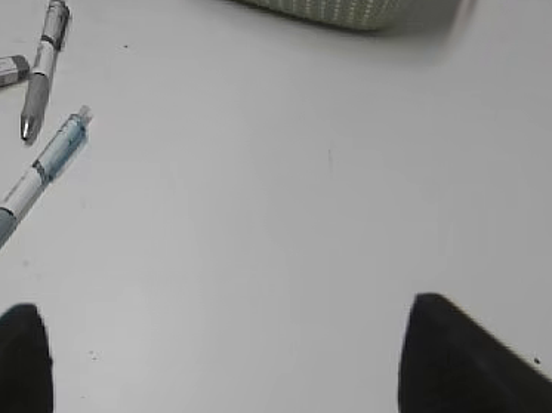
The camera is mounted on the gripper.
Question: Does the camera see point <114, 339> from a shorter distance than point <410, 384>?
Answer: no

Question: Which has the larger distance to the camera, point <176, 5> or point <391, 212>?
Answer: point <176, 5>

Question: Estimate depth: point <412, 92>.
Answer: about 48.5 centimetres

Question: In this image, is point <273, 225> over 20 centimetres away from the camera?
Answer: yes

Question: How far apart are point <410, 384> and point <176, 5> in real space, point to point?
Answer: about 45.8 centimetres

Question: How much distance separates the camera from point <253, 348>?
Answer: about 36.0 centimetres

